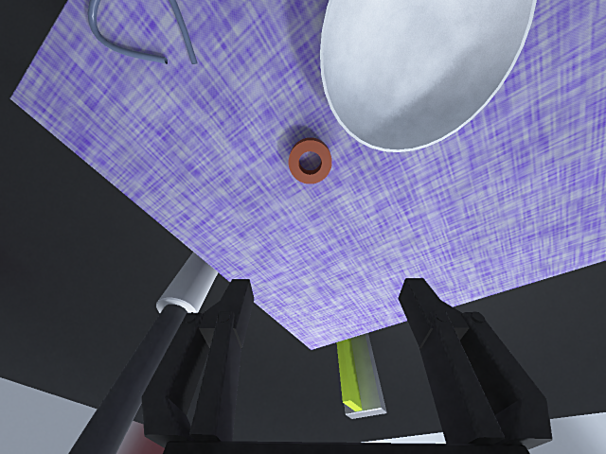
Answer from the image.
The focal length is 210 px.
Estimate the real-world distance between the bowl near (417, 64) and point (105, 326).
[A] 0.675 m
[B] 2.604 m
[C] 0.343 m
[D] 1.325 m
[B]

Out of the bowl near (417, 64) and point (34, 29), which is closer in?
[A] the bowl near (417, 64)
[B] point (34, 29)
[A]

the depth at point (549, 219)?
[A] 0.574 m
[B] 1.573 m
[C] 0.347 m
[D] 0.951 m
[C]

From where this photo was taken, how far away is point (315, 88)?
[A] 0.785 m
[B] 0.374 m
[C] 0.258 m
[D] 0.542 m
[C]

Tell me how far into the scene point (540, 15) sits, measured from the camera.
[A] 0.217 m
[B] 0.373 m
[A]

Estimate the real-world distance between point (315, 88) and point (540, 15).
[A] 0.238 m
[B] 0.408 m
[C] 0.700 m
[A]

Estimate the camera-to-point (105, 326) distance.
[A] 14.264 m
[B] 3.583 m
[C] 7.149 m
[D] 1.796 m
[D]

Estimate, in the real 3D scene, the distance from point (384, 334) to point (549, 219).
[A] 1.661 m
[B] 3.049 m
[A]

